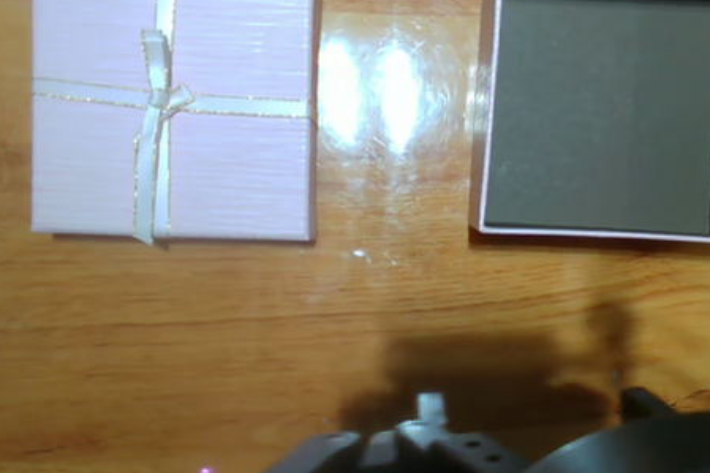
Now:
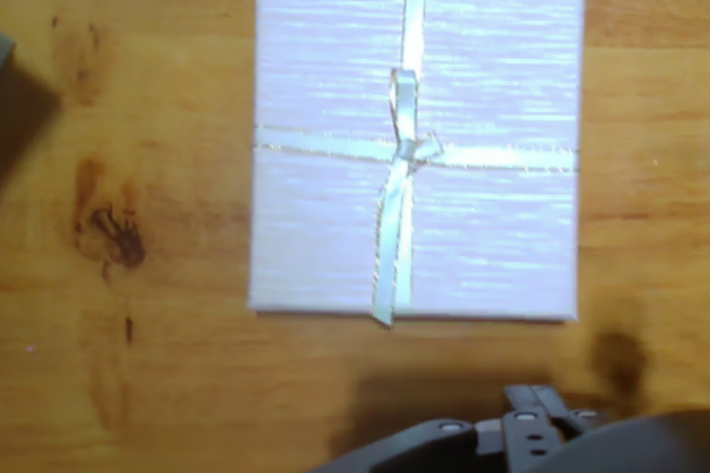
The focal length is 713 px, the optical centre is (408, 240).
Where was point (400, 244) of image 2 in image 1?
[158, 178]
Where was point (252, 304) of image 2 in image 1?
[35, 228]
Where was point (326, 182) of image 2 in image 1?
[95, 125]
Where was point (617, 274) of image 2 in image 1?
[359, 205]
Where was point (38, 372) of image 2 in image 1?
out of view
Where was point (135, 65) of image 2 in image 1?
out of view
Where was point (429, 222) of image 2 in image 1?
[184, 159]
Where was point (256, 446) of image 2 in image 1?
[56, 349]
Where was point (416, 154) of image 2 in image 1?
[170, 102]
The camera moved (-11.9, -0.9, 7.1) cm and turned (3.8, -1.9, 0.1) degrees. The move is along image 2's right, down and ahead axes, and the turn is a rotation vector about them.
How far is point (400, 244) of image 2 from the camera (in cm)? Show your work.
In image 1: (158, 178)
Lens distortion: small
Without the rotation = (158, 178) rotated by (-3.8, 1.9, -0.1) degrees = (185, 226)
Parallax in x = 185 - 400 = -215 px
Pixels from centre = 185 - 408 = -223 px
Depth = (focal length * move right - pixels from centre * move ahead) / parallax = (713 * (-11.9) - (-223) * 7.1) / (-215) = (-8484.7 - (-1583.3)) / (-215) = -6901.4 / (-215) = 32.1 cm
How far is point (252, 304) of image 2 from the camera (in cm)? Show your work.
In image 1: (35, 228)
Lens distortion: small
Without the rotation = (35, 228) rotated by (-3.8, 1.9, -0.1) degrees = (64, 276)
Parallax in x = 64 - 252 = -188 px
Pixels from centre = 64 - 408 = -344 px
Depth = (focal length * move right - pixels from centre * move ahead) / parallax = (713 * (-11.9) - (-344) * 7.1) / (-188) = (-8484.7 - (-2442.4)) / (-188) = -6042.3 / (-188) = 32.1 cm
